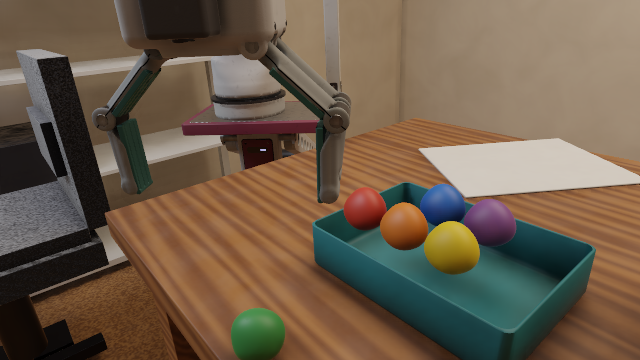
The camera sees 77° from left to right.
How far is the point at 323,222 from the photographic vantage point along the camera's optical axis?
44.1 cm

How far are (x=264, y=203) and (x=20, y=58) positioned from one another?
1.001 m

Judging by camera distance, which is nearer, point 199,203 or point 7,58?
point 199,203

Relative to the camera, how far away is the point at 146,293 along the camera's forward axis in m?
1.662

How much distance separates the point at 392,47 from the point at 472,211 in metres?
3.325

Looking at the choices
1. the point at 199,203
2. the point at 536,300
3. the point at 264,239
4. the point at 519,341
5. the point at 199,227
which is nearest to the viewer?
the point at 519,341

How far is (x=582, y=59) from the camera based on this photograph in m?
2.496

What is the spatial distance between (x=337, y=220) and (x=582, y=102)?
2.723m

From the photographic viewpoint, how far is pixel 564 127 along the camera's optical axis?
8.808 ft

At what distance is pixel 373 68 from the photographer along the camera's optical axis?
3.372m

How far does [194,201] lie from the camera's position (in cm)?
61.3

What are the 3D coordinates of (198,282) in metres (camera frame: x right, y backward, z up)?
(-0.128, -0.426, -0.108)

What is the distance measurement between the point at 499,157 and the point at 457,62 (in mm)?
2693

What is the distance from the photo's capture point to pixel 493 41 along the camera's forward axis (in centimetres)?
288.5

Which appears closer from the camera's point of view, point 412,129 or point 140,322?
point 412,129

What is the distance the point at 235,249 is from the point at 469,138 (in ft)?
1.840

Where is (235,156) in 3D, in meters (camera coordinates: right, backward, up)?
(-0.574, -2.756, 0.160)

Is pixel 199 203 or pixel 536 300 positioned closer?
pixel 536 300

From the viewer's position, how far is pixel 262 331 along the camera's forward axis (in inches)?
12.08

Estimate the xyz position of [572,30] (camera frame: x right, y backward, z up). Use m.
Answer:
(1.552, -2.493, 0.919)

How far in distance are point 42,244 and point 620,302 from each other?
3.636 ft

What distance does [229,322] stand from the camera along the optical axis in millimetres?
369

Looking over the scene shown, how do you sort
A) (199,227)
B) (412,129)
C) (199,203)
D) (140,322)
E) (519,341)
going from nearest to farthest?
1. (519,341)
2. (199,227)
3. (199,203)
4. (412,129)
5. (140,322)
